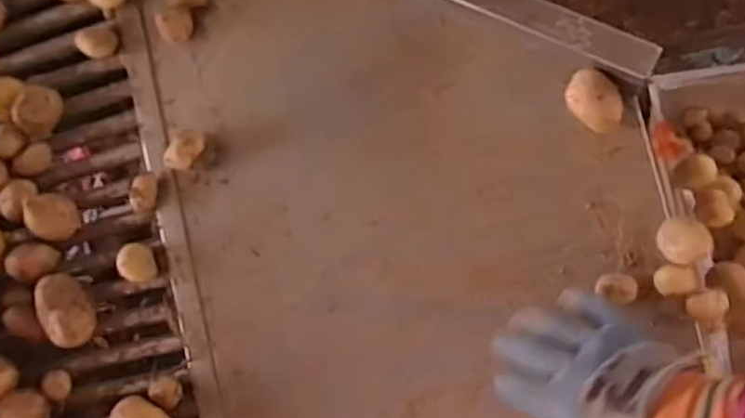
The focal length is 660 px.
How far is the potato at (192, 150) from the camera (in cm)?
59.2
